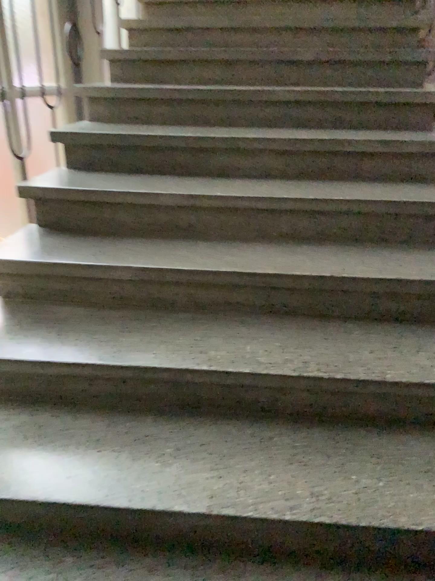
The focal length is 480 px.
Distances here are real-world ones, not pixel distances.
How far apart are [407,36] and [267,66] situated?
2.46 ft

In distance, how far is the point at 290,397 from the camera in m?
1.29

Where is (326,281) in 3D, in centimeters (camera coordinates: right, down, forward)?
(33, -1, 145)

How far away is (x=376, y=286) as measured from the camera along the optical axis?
1.44 m

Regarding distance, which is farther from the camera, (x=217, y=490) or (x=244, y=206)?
(x=244, y=206)

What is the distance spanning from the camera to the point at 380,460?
116 centimetres

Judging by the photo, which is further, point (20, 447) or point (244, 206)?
point (244, 206)

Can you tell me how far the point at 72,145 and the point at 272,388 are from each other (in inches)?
55.0

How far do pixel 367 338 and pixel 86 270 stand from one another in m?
0.88

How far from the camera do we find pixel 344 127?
2.07 m

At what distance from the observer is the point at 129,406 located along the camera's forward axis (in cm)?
135

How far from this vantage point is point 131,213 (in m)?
1.75

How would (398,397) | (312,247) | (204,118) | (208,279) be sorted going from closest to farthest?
1. (398,397)
2. (208,279)
3. (312,247)
4. (204,118)

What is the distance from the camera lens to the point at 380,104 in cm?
213

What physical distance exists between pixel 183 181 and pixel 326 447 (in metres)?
1.05

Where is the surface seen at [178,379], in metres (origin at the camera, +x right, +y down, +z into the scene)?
(-0.10, 0.26, 1.29)

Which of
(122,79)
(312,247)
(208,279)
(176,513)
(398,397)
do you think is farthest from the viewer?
(122,79)

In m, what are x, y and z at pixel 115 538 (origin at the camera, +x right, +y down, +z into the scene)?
(-0.24, 0.59, 1.12)

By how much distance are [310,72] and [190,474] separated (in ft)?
6.39

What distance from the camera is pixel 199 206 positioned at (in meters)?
1.72

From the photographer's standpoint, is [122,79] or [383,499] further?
[122,79]

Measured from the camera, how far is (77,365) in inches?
50.9

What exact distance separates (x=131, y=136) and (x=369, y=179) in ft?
3.38
